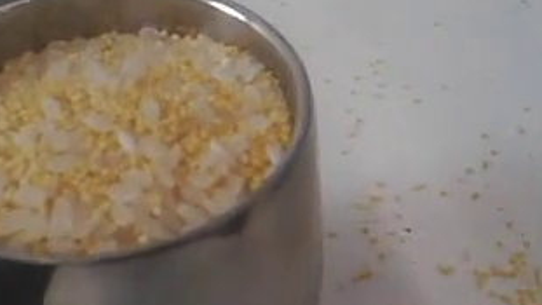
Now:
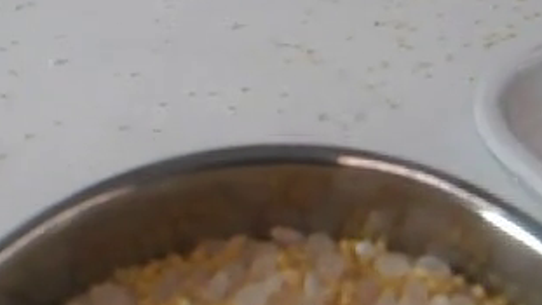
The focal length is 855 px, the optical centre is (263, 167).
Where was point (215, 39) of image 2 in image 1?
out of view
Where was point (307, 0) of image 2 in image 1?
out of view
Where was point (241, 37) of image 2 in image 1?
out of view
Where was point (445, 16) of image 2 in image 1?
out of view
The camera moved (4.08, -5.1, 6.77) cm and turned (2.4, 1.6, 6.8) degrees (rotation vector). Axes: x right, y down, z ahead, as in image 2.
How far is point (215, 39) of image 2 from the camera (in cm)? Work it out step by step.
Same point in image 1: out of view, so can't triangulate
Estimated depth ≈ 27.6 cm
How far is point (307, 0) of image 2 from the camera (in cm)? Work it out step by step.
Same point in image 1: out of view, so can't triangulate
Estimated depth ≈ 29.2 cm
